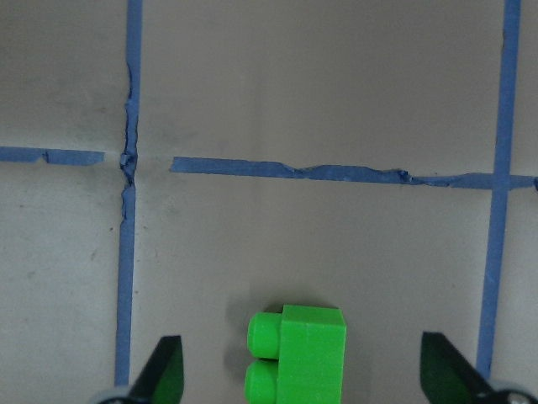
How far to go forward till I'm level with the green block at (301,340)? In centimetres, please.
Roughly 6.4 cm ahead of the tips.
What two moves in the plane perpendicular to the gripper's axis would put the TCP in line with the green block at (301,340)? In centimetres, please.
Shift 0.6 cm to the right and 3.0 cm down.
